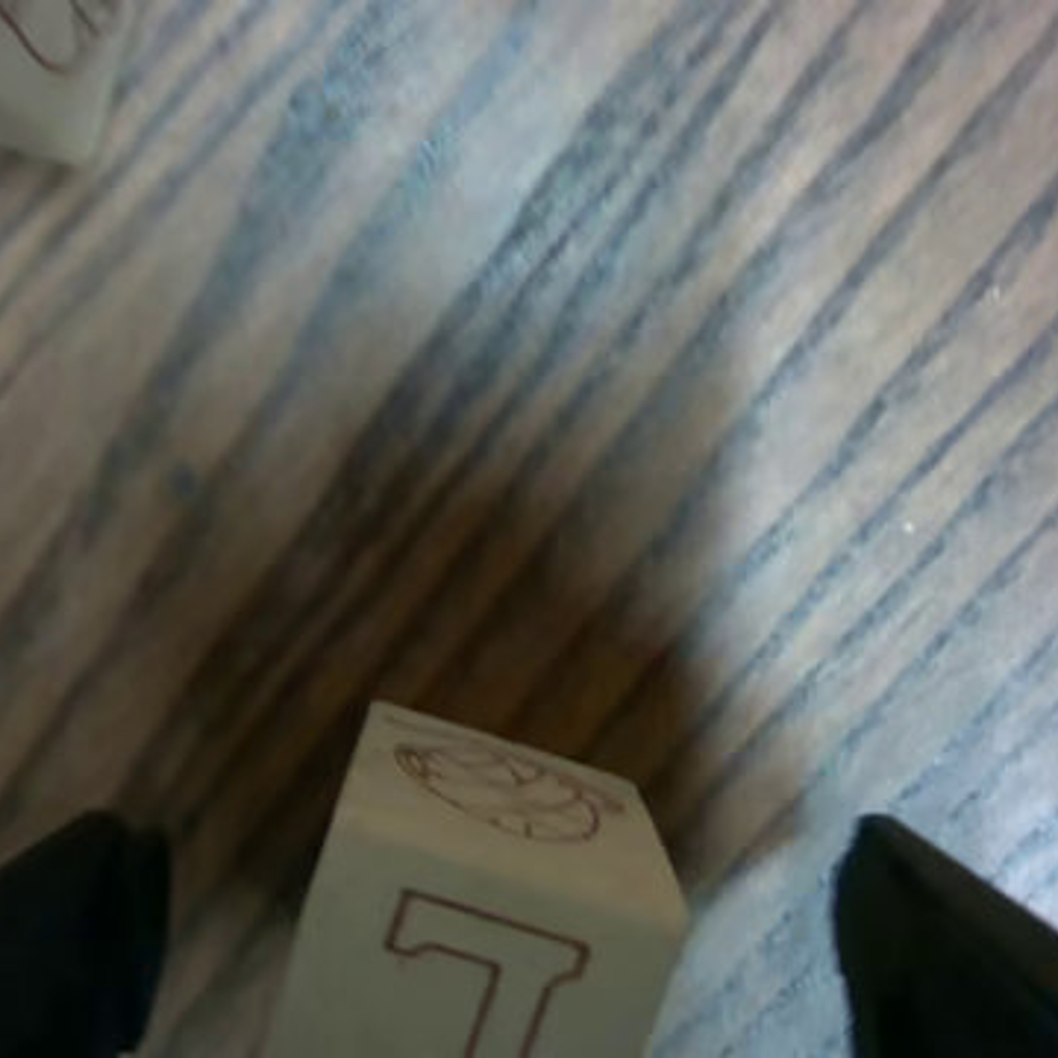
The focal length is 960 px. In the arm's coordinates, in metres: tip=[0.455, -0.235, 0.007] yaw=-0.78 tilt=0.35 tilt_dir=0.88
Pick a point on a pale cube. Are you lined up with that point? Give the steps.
Pale cube: pixel (480, 856)
Where the gripper would land: (457, 868)
Gap right in the picture ≈ 0.003 m
Gap up in the picture ≈ 0.008 m
Picture right, in the arm's axes = (cos(yaw), sin(yaw)) = (cos(-0.78), sin(-0.78)) = (0.711, -0.703)
Picture up, in the arm's axes = (-sin(yaw), cos(yaw)) = (0.703, 0.711)
Move = gap right × picture right + gap up × picture up = 0.003 × (0.711, -0.703) + 0.008 × (0.703, 0.711) = (0.008, 0.004) m
Target = tip + move = (0.455, -0.235) + (0.008, 0.004) = (0.463, -0.231) m
Length of the move = √(0.008² + 0.004²) = 0.009 m
Lined up (within 0.02 m)? 0.009 < 0.02, so yes
